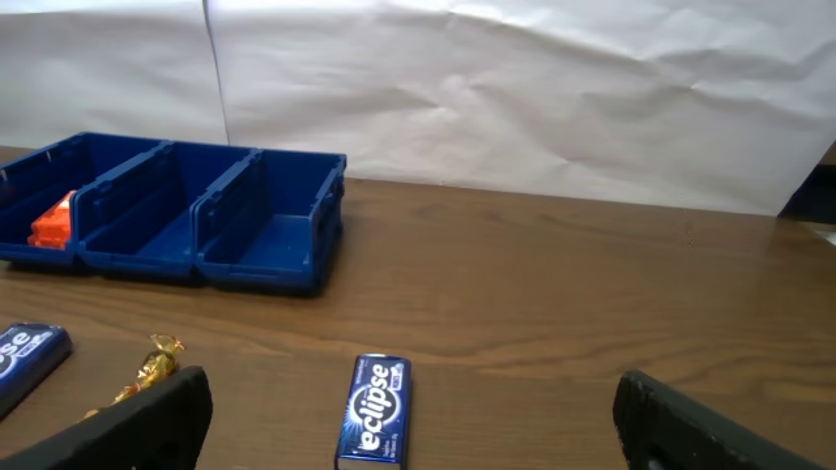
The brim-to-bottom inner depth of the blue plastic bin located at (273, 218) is 0.08 metres.
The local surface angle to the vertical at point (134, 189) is 1°.
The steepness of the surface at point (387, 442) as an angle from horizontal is 1°.
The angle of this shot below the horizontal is 30°.
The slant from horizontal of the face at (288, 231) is 1°.
